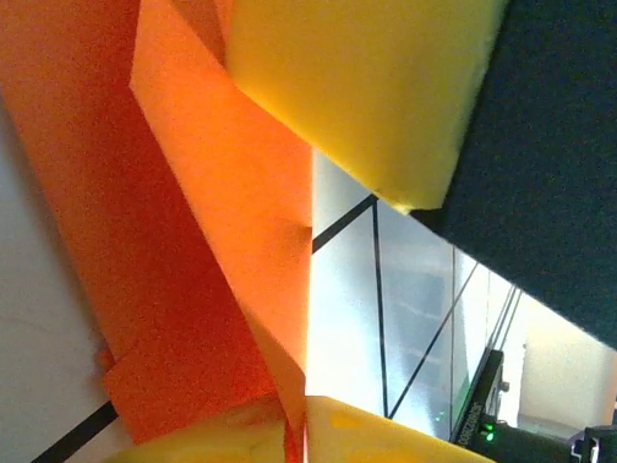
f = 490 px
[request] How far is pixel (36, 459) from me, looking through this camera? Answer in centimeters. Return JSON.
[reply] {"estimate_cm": 7}
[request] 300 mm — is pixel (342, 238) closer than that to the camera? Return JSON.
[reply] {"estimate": true}
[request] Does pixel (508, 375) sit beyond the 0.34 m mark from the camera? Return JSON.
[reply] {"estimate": true}
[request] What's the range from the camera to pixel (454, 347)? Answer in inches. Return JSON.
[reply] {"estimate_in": 12}
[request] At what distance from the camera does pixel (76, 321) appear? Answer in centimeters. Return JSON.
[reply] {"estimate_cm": 7}
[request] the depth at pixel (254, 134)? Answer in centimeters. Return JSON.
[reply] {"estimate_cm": 9}
